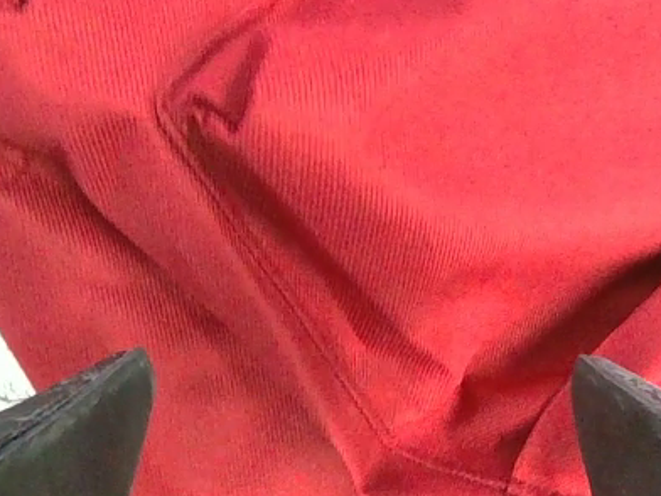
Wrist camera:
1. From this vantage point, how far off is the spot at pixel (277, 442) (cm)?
19.8 cm
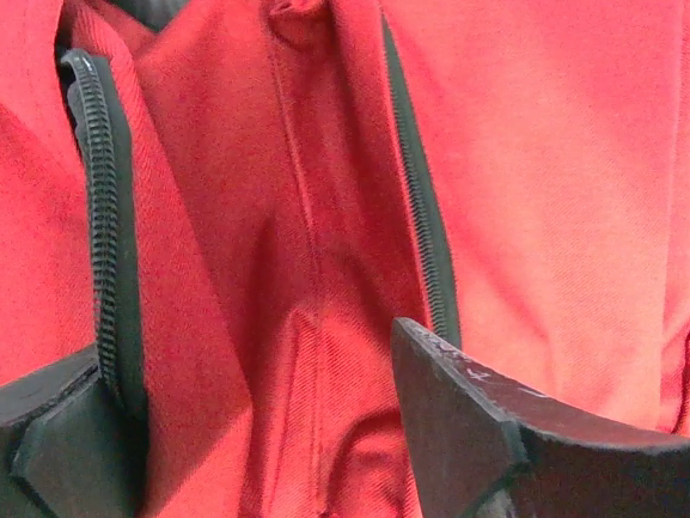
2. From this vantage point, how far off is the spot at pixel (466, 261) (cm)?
20.4 cm
